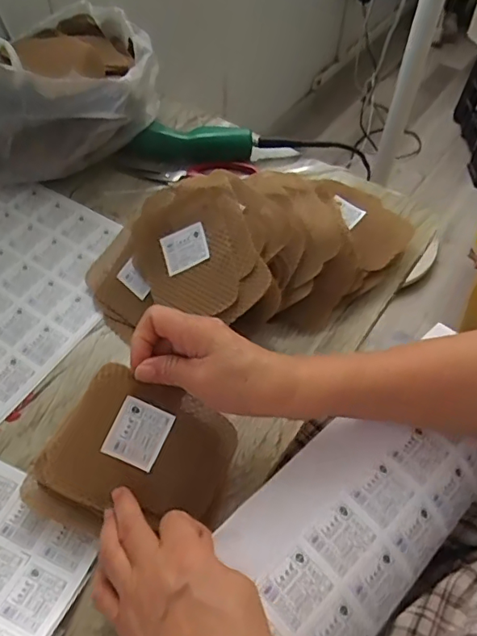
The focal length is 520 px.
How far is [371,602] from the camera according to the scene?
0.350m

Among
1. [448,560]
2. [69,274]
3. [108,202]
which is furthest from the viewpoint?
[108,202]

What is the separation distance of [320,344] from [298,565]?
0.223 meters

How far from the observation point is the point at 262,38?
1.679 m

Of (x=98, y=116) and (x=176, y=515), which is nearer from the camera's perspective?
(x=176, y=515)

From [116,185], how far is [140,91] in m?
0.119

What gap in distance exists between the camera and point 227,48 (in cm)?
179.5

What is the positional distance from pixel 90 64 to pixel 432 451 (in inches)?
20.81

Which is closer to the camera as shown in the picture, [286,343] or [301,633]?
[301,633]

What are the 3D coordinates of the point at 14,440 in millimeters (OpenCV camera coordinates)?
(-199, 108, 454)

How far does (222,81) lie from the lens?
1.913 metres

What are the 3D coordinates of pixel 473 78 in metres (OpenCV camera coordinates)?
(0.712, -0.728, 1.600)

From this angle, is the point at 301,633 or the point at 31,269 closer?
the point at 301,633

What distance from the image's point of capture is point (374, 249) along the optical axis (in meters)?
0.545

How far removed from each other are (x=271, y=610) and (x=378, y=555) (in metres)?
0.082

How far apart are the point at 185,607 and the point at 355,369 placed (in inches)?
7.38

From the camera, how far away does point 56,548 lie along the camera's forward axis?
15.73 inches

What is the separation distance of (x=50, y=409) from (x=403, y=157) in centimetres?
143.2

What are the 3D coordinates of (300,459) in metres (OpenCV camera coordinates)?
(0.046, 0.106, 0.396)

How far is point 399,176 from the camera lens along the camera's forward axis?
1627mm

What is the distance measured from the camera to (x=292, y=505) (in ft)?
1.222

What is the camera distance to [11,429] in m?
0.460

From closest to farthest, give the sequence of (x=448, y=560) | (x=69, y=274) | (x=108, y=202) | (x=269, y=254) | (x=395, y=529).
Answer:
(x=395, y=529) → (x=448, y=560) → (x=269, y=254) → (x=69, y=274) → (x=108, y=202)
